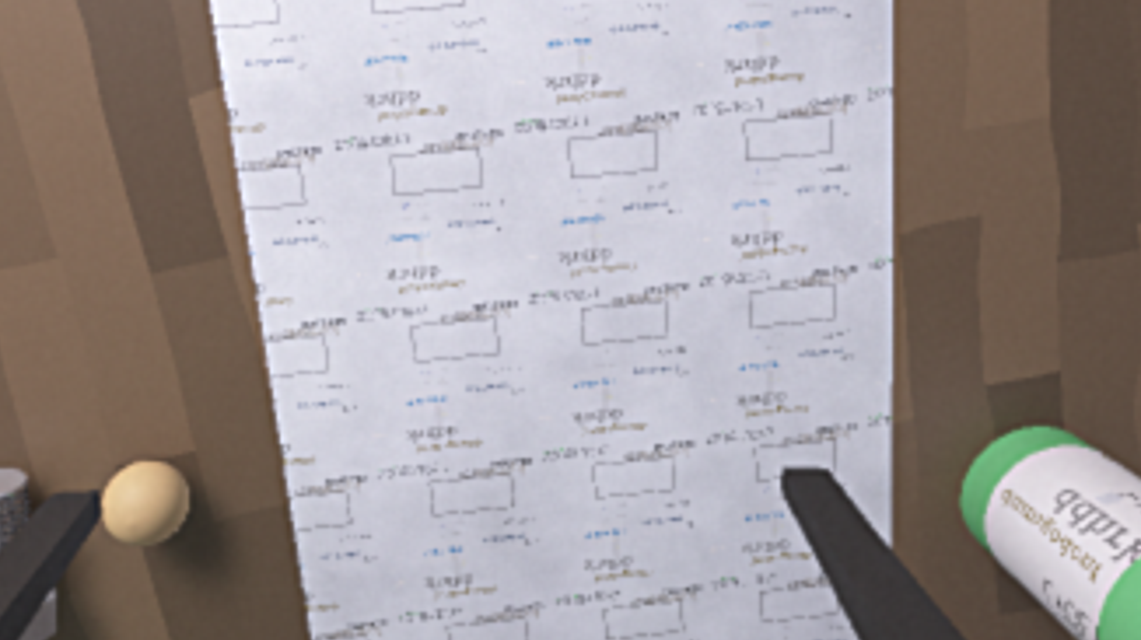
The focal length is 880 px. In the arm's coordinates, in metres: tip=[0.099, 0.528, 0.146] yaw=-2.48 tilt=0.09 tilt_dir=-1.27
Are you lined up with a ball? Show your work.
Ball: pixel (145, 505)
Where the gripper would land: (453, 256)
Offset right in the picture ~ -0.099 m
Offset up in the picture ~ -0.069 m
Picture right, in the arm's axes = (cos(yaw), sin(yaw)) = (cos(-2.48), sin(-2.48)) = (-0.789, -0.614)
Picture up, in the arm's axes = (-sin(yaw), cos(yaw)) = (0.614, -0.789)
Move = offset right * picture right + offset up * picture up = -0.099 * (-0.789, -0.614) + (-0.069) * (0.614, -0.789) = (0.036, 0.115) m
Target = tip + move = (0.099, 0.528) + (0.036, 0.115) = (0.135, 0.643) m
Distance to move = sqrt(0.036**2 + 0.115**2) = 0.121 m
Lined up (within 0.02 m)? 0.121 >= 0.02, so no
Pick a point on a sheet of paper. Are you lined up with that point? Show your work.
Sheet of paper: pixel (568, 285)
Where the gripper would land: (453, 256)
Offset right in the picture ~ 0.037 m
Offset up in the picture ~ -0.011 m
Picture right, in the arm's axes = (cos(yaw), sin(yaw)) = (cos(-2.48), sin(-2.48)) = (-0.789, -0.614)
Picture up, in the arm's axes = (-sin(yaw), cos(yaw)) = (0.614, -0.789)
Move = offset right * picture right + offset up * picture up = 0.037 * (-0.789, -0.614) + (-0.011) * (0.614, -0.789) = (-0.036, -0.014) m
Target = tip + move = (0.099, 0.528) + (-0.036, -0.014) = (0.063, 0.514) m
Distance to move = sqrt((-0.036)**2 + (-0.014)**2) = 0.039 m
Lined up (within 0.02 m)? 0.039 >= 0.02, so no
